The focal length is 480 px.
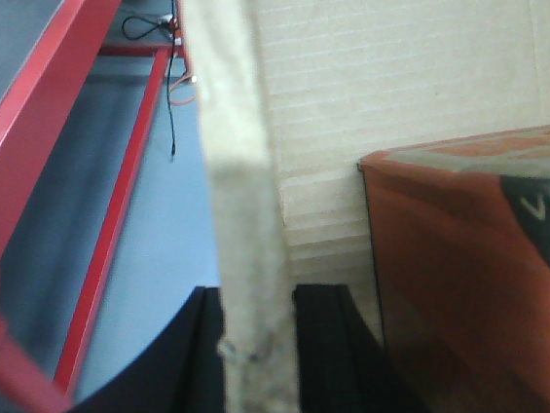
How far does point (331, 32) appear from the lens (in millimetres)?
237

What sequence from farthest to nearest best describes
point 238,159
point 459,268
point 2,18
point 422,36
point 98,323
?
point 98,323 → point 2,18 → point 422,36 → point 459,268 → point 238,159

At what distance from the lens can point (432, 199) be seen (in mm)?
161

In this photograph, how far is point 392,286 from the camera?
0.747 feet

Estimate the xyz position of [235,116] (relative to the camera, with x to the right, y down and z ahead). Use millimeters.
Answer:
(-6, -14, 74)

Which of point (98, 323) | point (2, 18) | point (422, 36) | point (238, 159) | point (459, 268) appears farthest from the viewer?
point (98, 323)

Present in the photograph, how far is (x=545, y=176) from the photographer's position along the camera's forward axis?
10.6 cm

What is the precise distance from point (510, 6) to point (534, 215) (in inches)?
6.87

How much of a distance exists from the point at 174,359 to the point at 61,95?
2.514 ft

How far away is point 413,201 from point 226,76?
12.2 centimetres

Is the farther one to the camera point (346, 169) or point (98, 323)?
point (98, 323)

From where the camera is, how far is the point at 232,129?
7.4cm

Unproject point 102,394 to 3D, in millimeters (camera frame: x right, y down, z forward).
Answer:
(-26, 28, 73)

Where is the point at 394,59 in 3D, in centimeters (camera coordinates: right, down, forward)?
(6.0, -7.4, 24.1)

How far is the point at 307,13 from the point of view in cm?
23.6

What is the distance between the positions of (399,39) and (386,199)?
0.087 metres

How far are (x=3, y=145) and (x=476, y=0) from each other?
0.577 meters

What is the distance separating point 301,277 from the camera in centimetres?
24.7

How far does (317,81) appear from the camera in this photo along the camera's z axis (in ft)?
0.788

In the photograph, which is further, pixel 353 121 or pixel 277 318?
pixel 353 121

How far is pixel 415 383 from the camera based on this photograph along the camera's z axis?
21.6 cm

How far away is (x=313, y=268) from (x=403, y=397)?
17.7 centimetres
